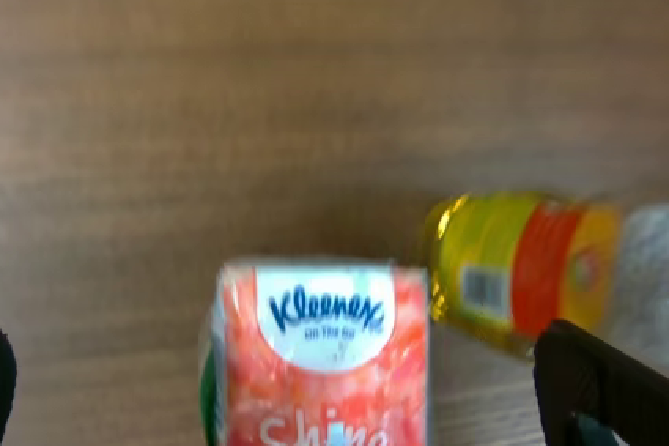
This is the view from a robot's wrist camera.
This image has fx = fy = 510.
(1) How far forward must the end effector still travel before its fingertips draw level with the packet at [321, 330]?
Solution: about 2.6 centimeters
(2) Exercise: find the lateral displacement from the fingertips to the packet at [321, 330].
Solution: 1.3 centimeters to the right
